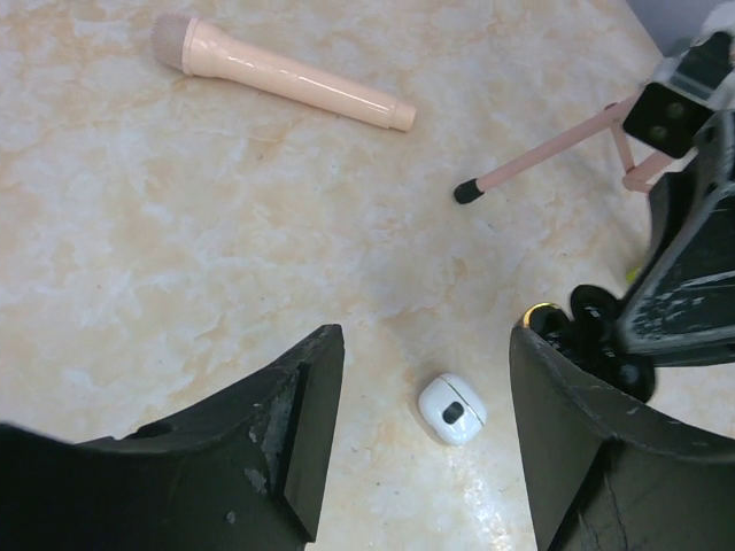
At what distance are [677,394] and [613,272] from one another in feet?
0.438

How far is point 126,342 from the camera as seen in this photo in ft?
1.247

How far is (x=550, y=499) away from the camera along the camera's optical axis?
95 mm

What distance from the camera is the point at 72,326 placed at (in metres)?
0.377

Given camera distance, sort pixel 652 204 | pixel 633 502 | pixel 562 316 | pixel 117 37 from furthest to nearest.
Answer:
pixel 117 37 > pixel 652 204 > pixel 562 316 > pixel 633 502

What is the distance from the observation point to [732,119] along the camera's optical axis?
0.196 m

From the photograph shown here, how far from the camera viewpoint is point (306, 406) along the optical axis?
0.105 metres

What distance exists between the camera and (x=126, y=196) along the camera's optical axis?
16.42 inches

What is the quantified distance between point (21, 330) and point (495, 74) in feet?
1.636

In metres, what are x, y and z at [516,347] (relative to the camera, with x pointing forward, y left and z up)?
(0.132, -0.041, -0.020)

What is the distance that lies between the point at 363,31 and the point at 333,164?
0.170 m

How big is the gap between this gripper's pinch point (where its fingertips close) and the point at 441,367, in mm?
280

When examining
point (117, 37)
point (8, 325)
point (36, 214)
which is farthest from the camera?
point (117, 37)

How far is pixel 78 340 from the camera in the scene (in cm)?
37.5

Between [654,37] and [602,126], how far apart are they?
42.8 centimetres

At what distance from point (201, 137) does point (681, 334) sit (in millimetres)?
404

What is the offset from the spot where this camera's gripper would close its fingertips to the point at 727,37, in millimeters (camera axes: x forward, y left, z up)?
(79, -163, 139)

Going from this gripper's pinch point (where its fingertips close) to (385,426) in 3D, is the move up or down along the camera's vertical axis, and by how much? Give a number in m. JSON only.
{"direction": "down", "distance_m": 0.100}

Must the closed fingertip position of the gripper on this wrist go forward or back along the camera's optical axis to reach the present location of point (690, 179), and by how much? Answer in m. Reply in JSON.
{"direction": "forward", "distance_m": 0.082}

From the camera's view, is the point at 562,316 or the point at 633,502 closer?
the point at 633,502

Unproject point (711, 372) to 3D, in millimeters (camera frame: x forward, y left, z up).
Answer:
(469, -352, -100)

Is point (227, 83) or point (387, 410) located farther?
point (227, 83)

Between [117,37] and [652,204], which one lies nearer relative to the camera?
[652,204]

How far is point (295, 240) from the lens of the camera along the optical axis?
1.416ft

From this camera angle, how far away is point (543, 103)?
0.547 meters

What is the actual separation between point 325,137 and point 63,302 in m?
0.250

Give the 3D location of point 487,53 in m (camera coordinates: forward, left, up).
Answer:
(0.554, -0.138, 0.254)
